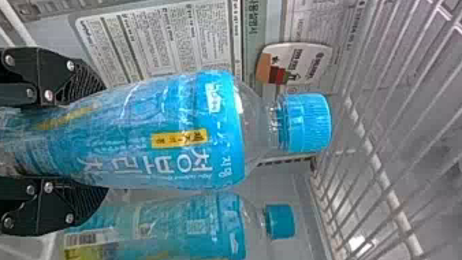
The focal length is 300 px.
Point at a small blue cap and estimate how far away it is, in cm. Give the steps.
Pixel: (280, 226)
Opposite edges: (280, 205), (280, 238)
Span in pixels = 238 − 205 = 33 px
Physical span ≈ 2.8 cm
Depth = focal length × physical span / span in pixels = 300 × 2.8 / 33 = 25.5 cm
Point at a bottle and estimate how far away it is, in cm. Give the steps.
Pixel: (200, 229)
Opposite edges: (63, 242), (293, 221)
Span in pixels = √((293 − 63)² + (242 − 221)²) = 231 px
Physical span ≈ 19.8 cm
Depth = focal length × physical span / span in pixels = 300 × 19.8 / 231 = 25.7 cm
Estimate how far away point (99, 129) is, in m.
0.12
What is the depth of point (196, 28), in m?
0.26
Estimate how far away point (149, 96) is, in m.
0.11
